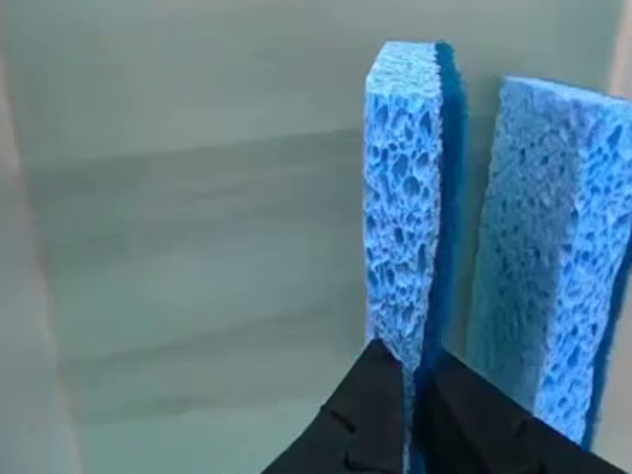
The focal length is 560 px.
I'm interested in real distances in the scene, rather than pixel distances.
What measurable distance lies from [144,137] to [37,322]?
0.245 feet

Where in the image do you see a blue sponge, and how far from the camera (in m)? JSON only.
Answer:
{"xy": [411, 180], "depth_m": 0.087}

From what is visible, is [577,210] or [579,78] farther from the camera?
[579,78]

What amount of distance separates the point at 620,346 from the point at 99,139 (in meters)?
0.18

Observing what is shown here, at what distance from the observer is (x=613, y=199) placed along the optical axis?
3.87 inches

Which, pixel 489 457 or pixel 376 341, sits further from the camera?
pixel 376 341

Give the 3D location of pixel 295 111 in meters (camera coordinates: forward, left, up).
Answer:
(0.160, 0.005, 0.035)

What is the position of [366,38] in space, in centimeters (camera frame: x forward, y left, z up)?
(15.1, -1.4, 5.2)

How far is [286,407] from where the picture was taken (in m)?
0.20

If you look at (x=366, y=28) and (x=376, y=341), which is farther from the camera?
(x=366, y=28)

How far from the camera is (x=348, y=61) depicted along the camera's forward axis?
15.4 centimetres

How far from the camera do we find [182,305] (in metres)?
0.18

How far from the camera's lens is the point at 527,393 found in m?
0.12

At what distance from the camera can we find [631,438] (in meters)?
0.19

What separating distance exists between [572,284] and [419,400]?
0.04 meters

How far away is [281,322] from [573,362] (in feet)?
0.32

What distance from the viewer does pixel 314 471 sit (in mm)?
59

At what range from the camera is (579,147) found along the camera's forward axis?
9.9 centimetres
